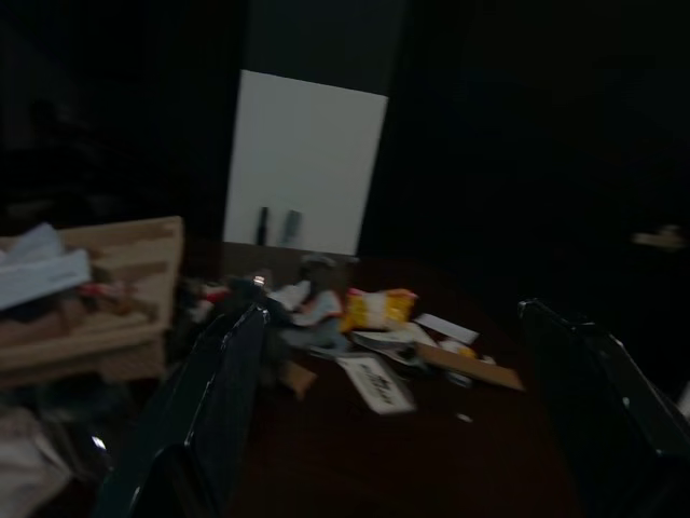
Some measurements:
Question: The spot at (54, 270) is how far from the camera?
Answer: 383 millimeters.

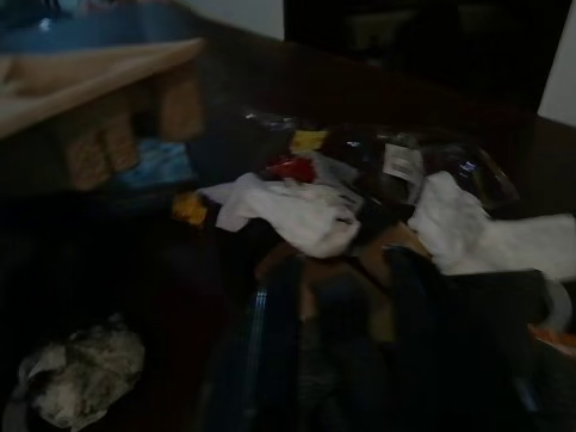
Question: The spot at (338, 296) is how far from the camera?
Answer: 150 millimeters.

